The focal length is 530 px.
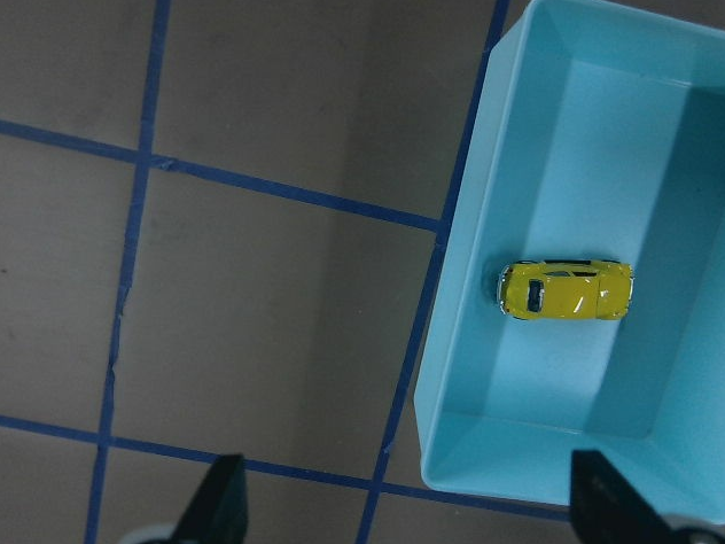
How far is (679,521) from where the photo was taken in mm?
379

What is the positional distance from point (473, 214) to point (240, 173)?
183mm

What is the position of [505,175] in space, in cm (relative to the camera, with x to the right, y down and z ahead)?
(11.3, -7.7, 42.1)

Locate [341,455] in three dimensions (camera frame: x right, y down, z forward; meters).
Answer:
(-0.019, 0.163, 0.477)

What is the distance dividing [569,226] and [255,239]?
255mm

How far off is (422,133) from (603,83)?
0.473 ft

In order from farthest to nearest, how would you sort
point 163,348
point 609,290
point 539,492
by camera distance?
1. point 163,348
2. point 609,290
3. point 539,492

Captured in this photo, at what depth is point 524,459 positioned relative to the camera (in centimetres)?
41.8

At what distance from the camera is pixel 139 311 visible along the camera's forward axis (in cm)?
43.6

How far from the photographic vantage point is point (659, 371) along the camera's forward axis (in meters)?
0.47

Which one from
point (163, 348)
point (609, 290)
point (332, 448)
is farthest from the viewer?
point (332, 448)

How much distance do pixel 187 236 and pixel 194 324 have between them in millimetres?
73

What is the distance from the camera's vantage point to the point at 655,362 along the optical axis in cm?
46.5

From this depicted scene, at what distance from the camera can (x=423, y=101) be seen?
40.9cm

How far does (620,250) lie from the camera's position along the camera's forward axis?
0.44 meters

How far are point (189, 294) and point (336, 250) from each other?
12.5cm

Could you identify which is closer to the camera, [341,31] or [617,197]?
[341,31]

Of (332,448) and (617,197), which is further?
(332,448)

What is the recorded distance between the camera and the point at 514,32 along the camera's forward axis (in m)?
0.33

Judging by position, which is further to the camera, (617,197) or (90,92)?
(617,197)

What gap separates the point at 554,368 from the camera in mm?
463

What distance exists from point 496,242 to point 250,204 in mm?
199

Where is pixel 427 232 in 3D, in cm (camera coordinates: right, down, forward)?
(5.3, -3.2, 43.3)
